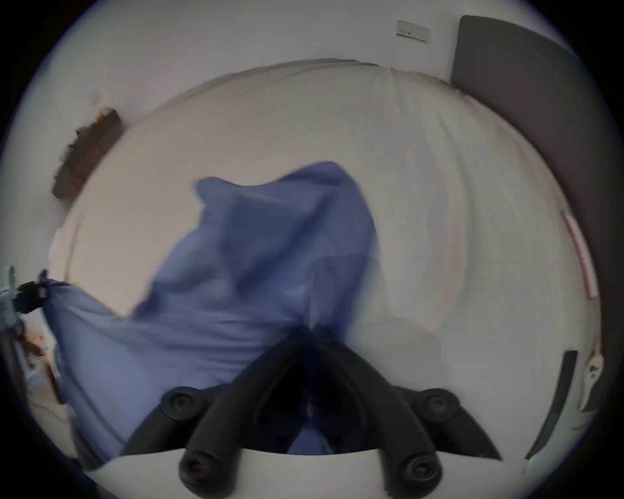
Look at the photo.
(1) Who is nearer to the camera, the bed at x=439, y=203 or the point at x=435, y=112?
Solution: The bed at x=439, y=203.
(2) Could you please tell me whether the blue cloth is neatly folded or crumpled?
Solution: Crumpled and unfolded
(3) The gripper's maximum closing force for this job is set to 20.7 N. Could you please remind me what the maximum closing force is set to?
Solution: 20.7 N
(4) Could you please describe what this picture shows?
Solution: A wrist-mounted fisheye camera looks past black gripper fingers at a blue cloth over a pale, sheet-like surface, with a dark grey panel on the right and a white wall behind.
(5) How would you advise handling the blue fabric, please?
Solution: Grip it gently by an edge or corner and lift slowly so that it doesn't snag or bunch up.
